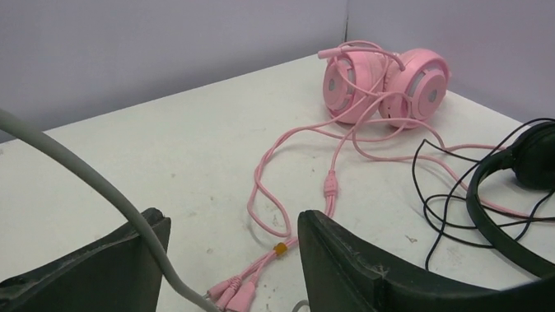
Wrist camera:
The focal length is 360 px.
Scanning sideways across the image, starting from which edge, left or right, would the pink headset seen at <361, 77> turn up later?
left

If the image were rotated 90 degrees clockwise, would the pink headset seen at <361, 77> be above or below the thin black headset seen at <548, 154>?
above

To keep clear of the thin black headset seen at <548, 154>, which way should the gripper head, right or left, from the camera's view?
left

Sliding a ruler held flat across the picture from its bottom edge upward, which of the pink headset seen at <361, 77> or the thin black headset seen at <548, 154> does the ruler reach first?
the thin black headset

